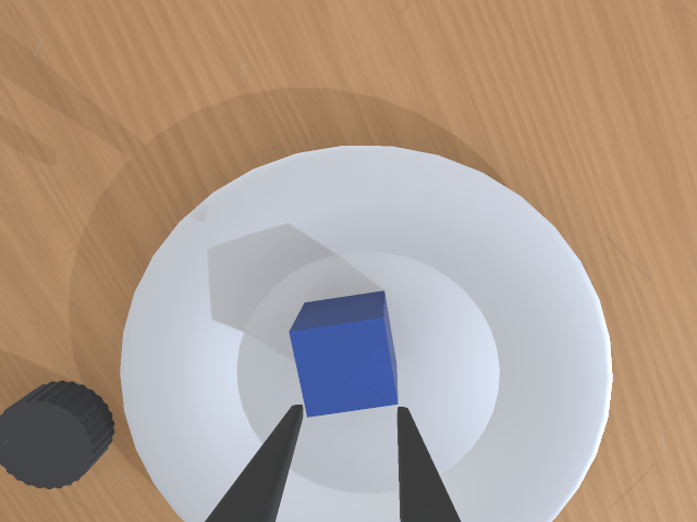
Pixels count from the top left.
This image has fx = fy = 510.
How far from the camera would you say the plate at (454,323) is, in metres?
0.234 metres
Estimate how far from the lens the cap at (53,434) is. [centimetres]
24.4 centimetres
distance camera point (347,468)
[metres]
0.255 metres
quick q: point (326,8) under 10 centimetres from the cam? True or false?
false
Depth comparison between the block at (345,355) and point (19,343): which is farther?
point (19,343)
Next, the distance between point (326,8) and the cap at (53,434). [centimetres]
22.2 centimetres
